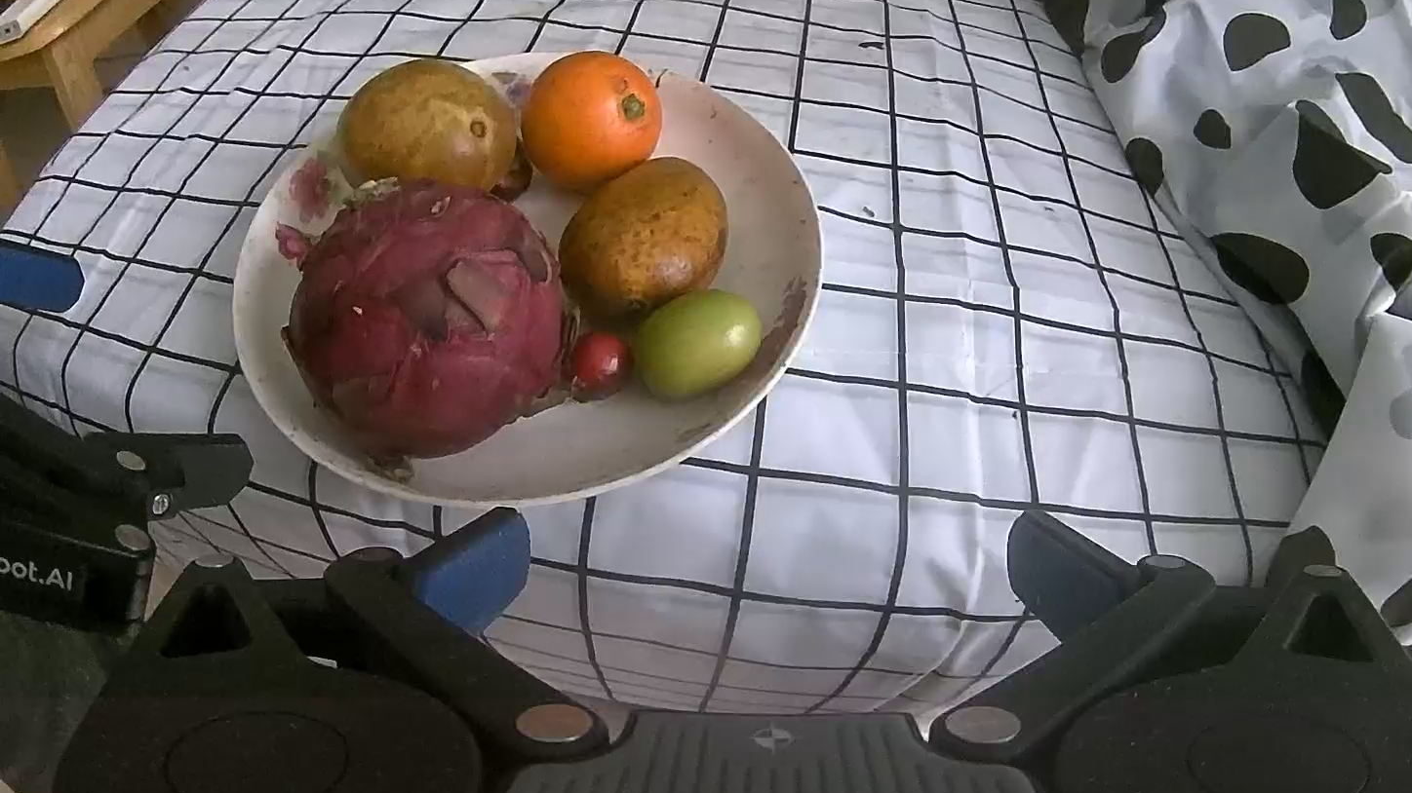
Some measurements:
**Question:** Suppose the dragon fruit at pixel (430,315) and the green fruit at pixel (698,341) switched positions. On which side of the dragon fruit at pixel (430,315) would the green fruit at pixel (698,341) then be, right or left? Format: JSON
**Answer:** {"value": "left"}

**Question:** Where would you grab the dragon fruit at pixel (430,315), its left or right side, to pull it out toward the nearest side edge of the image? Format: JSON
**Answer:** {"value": "left"}

